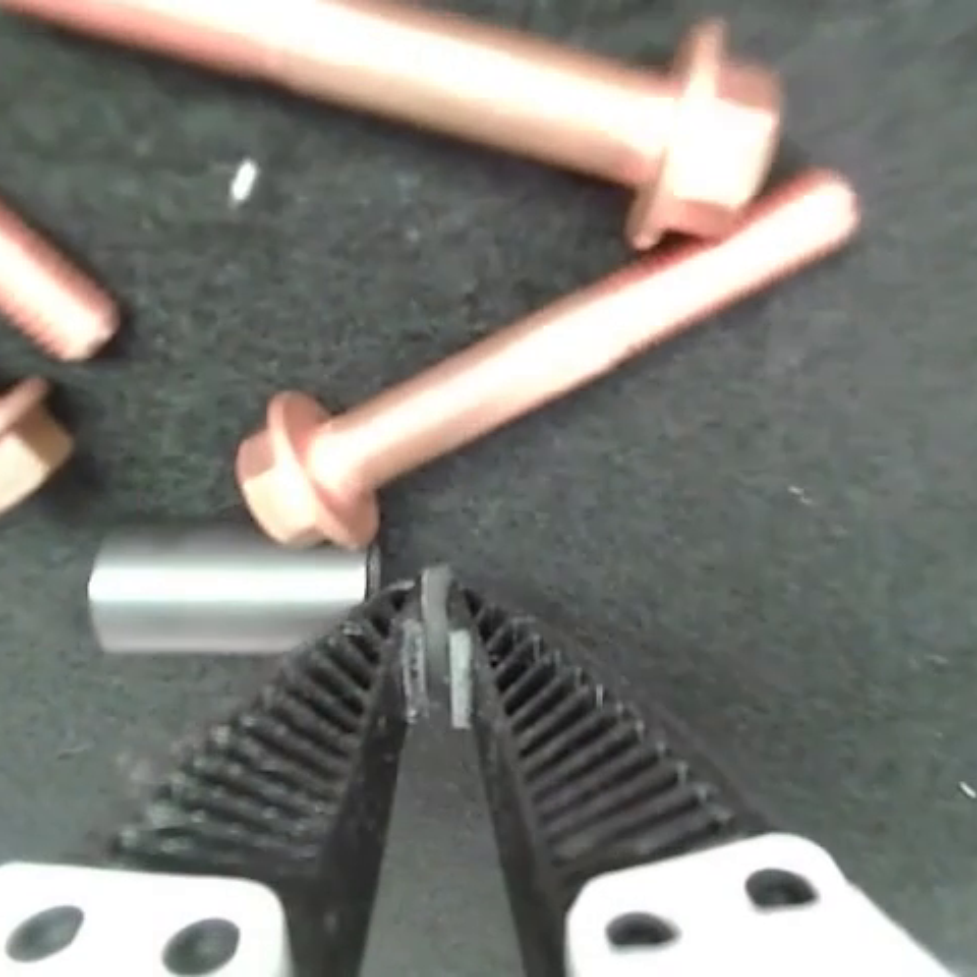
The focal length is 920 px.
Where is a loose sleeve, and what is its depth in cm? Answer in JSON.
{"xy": [228, 595], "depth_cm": 12.1}
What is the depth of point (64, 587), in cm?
13.6
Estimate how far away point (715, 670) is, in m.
0.14
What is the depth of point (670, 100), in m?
0.10
